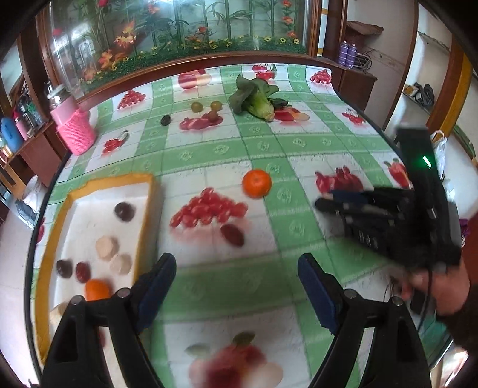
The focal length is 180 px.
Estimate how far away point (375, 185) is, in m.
0.242
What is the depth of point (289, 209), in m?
0.221
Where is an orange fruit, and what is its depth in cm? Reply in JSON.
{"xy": [256, 182], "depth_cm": 21.0}
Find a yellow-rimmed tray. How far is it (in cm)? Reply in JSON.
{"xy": [87, 217], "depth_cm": 21.8}
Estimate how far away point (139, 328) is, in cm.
5.7
